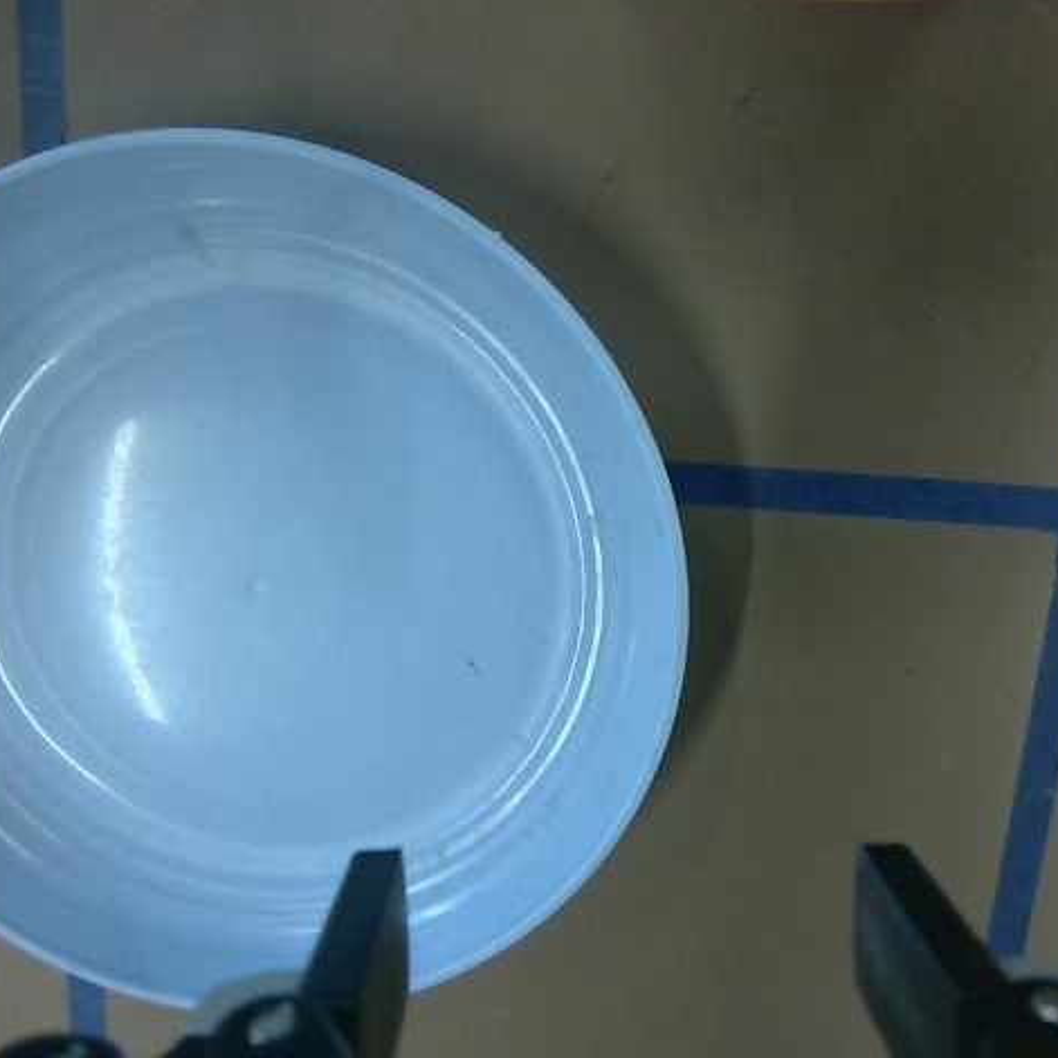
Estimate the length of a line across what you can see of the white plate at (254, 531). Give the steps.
Physical span: about 19.5 cm
Opposite edges: (257, 135), (257, 971)
Span in the image = 971 - 135 = 836 px
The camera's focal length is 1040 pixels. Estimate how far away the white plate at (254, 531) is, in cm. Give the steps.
Depth = focal length * physical span / span in the image = 1040 * 19.5 / 836 = 24.3 cm
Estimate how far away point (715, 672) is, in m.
0.249
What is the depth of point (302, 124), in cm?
22.4
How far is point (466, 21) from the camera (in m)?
0.218
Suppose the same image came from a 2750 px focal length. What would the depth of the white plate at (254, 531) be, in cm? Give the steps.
Depth = focal length * physical span / span in the image = 2750 * 19.5 / 836 = 64.1 cm
